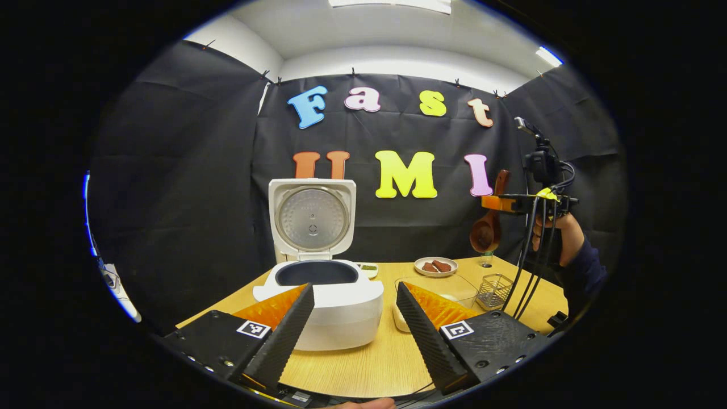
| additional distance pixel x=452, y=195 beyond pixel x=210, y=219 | 28.7 cm |
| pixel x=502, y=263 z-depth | 62.2 cm |
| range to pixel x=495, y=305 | 32.0 cm |
